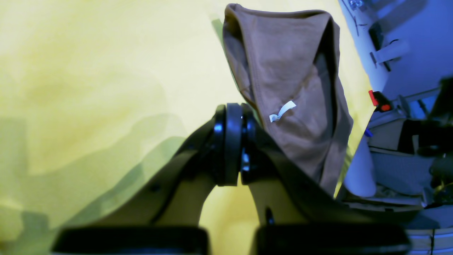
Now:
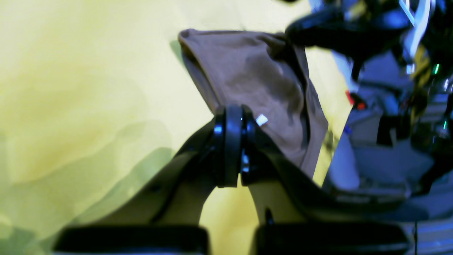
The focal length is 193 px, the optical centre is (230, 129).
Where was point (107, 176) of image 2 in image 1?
[120, 169]
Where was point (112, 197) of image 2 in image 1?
[124, 190]
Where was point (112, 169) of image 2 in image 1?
[126, 162]
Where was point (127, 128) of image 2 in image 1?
[142, 122]
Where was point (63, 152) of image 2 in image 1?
[79, 143]
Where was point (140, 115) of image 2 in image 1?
[155, 110]
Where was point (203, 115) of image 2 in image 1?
hidden
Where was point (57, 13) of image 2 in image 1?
out of view
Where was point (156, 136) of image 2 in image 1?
[170, 131]
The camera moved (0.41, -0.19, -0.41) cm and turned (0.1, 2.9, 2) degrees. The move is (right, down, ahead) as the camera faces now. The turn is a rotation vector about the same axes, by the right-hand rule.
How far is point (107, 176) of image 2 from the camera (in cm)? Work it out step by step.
Same point in image 1: (120, 169)
Lens distortion: small
Without the rotation = (120, 169) rotated by (-0.1, -2.9, -2) degrees = (108, 175)
Parallax in x = 108 − 107 = 1 px, too small to triangulate
Estimated depth ≈ 13.5 cm
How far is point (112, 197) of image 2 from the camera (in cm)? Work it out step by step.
Same point in image 1: (124, 190)
Lens distortion: small
Without the rotation = (124, 190) rotated by (-0.1, -2.9, -2) degrees = (113, 196)
Parallax in x = 113 − 112 = 1 px, too small to triangulate
Estimated depth ≈ 13.4 cm
